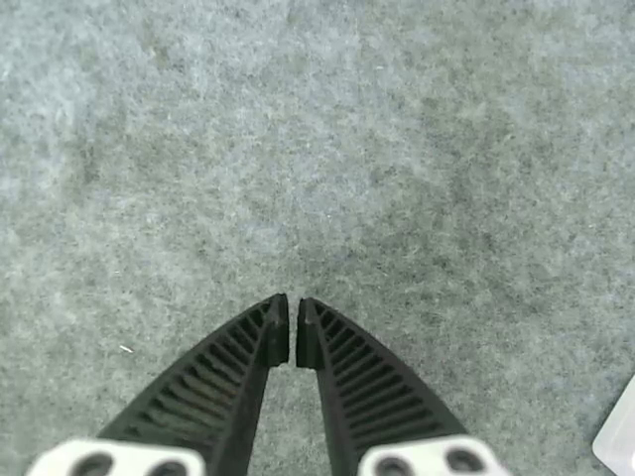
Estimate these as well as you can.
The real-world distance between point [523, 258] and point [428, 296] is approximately 3.9 cm.
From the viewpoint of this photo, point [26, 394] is 15.1 cm away.
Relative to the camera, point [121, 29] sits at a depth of 16.1 cm.
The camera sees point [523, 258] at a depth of 16.7 cm.
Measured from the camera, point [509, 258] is 16.7 cm away.
